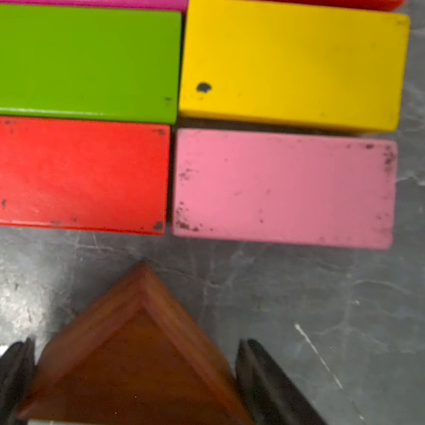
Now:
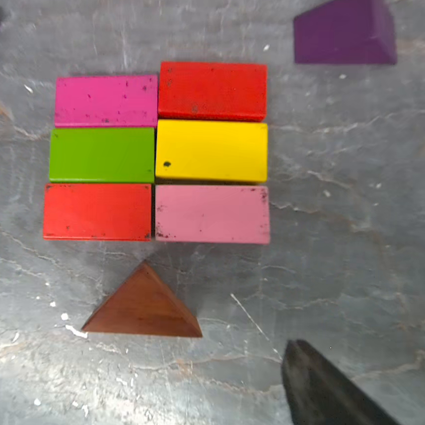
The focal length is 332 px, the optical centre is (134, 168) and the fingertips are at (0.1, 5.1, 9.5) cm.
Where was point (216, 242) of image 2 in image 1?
[288, 243]
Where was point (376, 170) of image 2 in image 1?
out of view
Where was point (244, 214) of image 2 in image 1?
[348, 193]
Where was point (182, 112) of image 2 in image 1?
out of view
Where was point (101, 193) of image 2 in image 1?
[71, 139]
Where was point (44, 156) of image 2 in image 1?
out of view
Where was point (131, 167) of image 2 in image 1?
[131, 90]
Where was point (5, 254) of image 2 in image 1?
out of view
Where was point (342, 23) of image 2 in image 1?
out of view
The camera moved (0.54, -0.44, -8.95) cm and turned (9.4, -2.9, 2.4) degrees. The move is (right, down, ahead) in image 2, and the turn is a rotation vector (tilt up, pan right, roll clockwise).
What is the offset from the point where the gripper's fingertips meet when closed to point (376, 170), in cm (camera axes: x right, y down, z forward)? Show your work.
Same point in image 1: out of view, so can't triangulate
Depth by eye: about 18.7 cm
Right of the camera = (x - centre x) * depth / focal length = (376 - 134) * 18.7 / 332 = 13.6 cm
Down from the camera = (y - centre y) * depth / focal length = (170 - 168) * 18.7 / 332 = 0.1 cm
From the fingertips = (right, down, depth) - fingertips = (13.6, 0.1, 18.7) - (0.1, 5.1, 9.5) = (13.5, -5.0, 9.2) cm
Is that point where the fingertips would close? no
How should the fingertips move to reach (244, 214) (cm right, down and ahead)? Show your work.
Same point in image 1: (348, 193)
Lens distortion: small
With the camera's turn undone = (348, 193) rotated by (-9.4, 2.9, -2.4) degrees = (380, 241)
Shift in x = 380 - 244 = 136 px
Pixels from centre = 380 - 134 = 246 px
Depth = (focal length * move right - pixels from centre * move ahead) / shift = (332 * 0.54 - 246 * (-8.95)) / 136 = (179.28 - (-2201.7)) / 136 = 2380.98 / 136 = 17.5 cm
Right of the camera = (x - centre x) * depth / focal length = (244 - 134) * 17.5 / 332 = 5.8 cm
Down from the camera = (y - centre y) * depth / focal length = (214 - 168) * 17.5 / 332 = 2.4 cm
From the fingertips = (right, down, depth) - fingertips = (5.8, 2.4, 17.5) - (0.1, 5.1, 9.5) = (5.7, -2.7, 8.0) cm
Is that point where the fingertips would close? no
